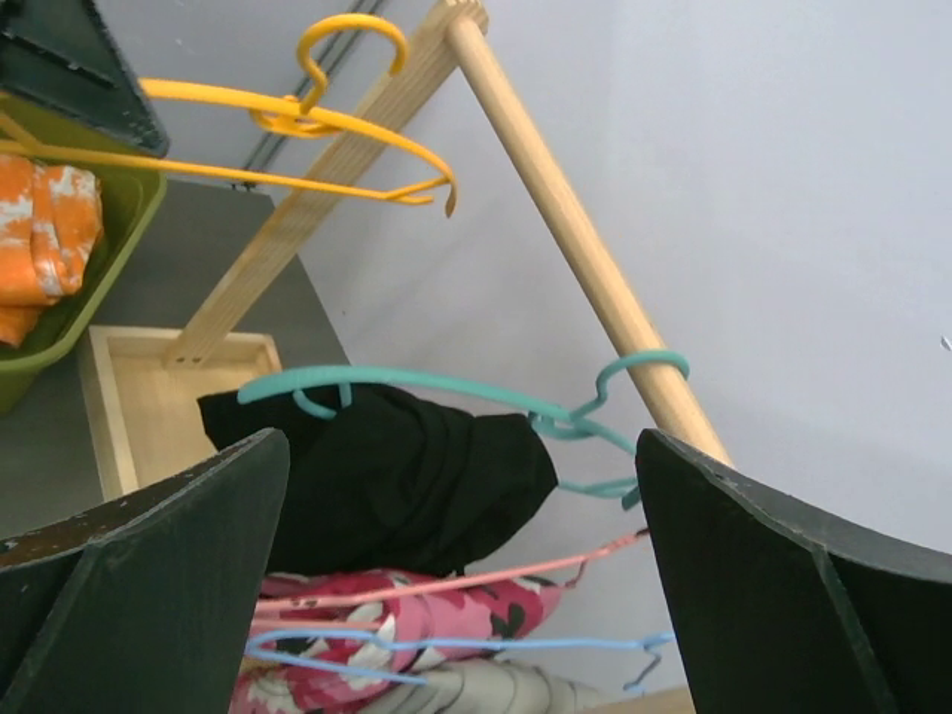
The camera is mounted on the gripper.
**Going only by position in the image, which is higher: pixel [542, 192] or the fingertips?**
pixel [542, 192]

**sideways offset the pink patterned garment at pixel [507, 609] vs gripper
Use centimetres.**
right by 3.0cm

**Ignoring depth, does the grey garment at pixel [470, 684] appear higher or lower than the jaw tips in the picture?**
lower

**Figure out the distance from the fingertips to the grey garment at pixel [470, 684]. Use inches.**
12.3in

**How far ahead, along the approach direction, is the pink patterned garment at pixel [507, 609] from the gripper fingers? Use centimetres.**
6.8cm

